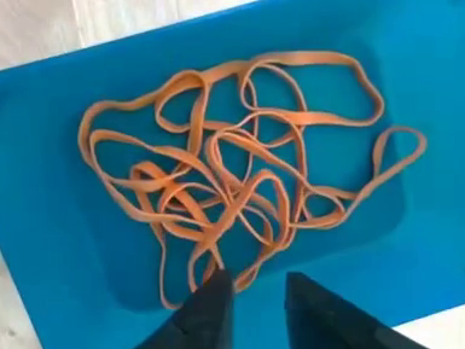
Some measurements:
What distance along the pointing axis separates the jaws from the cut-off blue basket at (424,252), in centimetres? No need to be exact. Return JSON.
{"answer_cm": 7}
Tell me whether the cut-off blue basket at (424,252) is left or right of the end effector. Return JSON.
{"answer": "right"}
